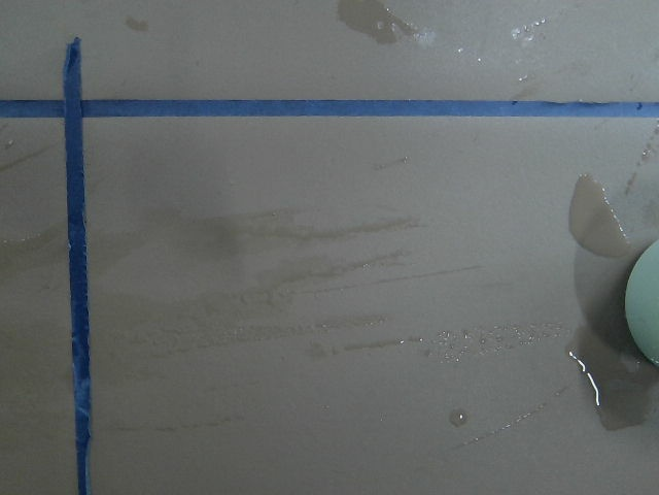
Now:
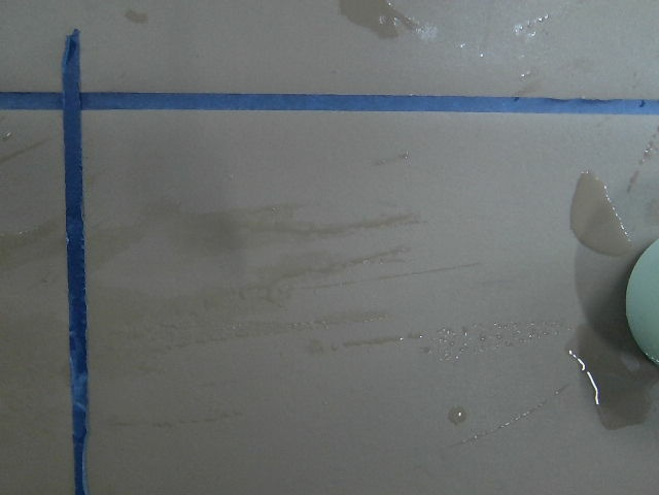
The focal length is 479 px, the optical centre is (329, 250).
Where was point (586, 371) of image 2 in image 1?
[586, 373]
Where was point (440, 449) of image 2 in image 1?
[441, 451]
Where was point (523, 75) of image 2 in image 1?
[521, 79]
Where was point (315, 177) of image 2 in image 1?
[315, 182]
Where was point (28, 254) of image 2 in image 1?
[30, 260]
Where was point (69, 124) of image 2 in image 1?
[71, 131]
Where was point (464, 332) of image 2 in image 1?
[465, 335]
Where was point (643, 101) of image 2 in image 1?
[640, 104]
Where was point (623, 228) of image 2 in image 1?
[622, 230]
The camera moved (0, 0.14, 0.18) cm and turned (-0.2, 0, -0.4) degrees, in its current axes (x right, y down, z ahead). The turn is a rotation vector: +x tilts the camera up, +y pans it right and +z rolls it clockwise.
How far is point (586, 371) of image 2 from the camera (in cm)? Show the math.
Match in image 1: (586, 373)
Lens distortion: small
Corrected for the turn = (586, 373) rotated by (0.2, 0, 0.4) degrees = (585, 373)
Disparity in y = 373 - 371 = 2 px, too small to triangulate
Depth ≈ 31.6 cm
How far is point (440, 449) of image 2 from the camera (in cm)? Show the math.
Match in image 1: (441, 451)
Lens distortion: small
Corrected for the turn = (441, 451) rotated by (0.2, 0, 0.4) degrees = (439, 450)
Disparity in x = 439 - 440 = -1 px, too small to triangulate
Depth ≈ 30.5 cm
